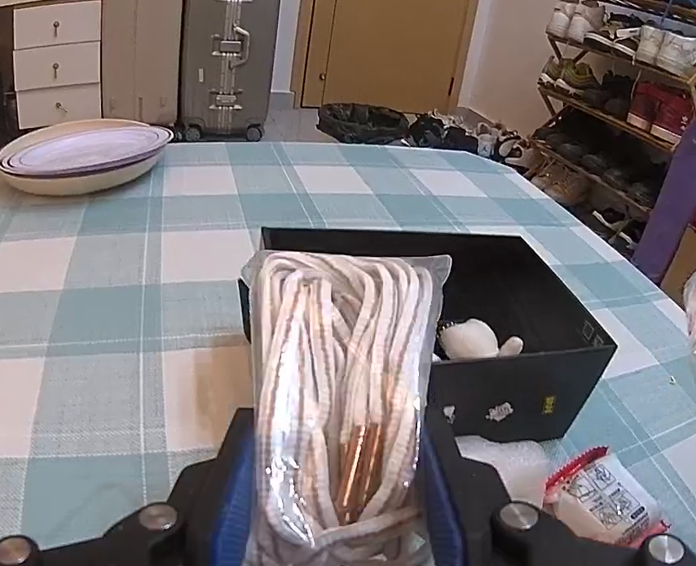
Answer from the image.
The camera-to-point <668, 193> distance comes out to 4.0 ft.
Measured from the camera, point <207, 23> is 5.2 ft away.
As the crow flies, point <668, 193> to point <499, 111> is 4.2 ft.
